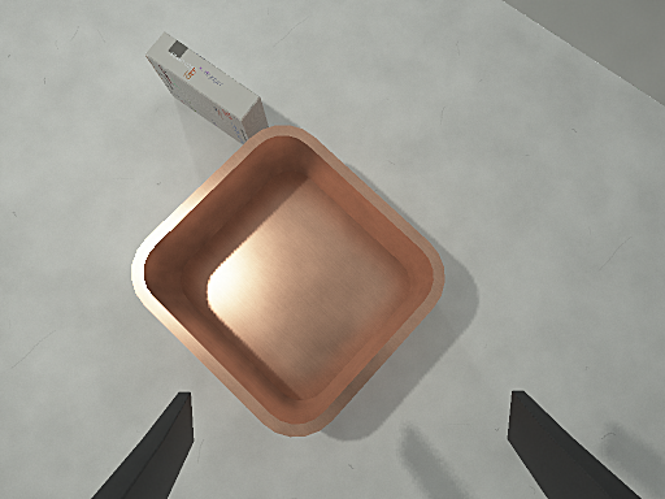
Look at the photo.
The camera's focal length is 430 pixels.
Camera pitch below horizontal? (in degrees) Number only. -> 82
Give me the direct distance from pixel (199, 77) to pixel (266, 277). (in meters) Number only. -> 0.151
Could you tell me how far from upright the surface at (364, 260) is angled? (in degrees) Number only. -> 90
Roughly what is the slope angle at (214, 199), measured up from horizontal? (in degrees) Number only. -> 90
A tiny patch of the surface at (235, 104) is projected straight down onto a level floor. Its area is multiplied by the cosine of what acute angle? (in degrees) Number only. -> 0
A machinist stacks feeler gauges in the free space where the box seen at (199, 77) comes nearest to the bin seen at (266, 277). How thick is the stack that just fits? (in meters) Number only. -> 0.020
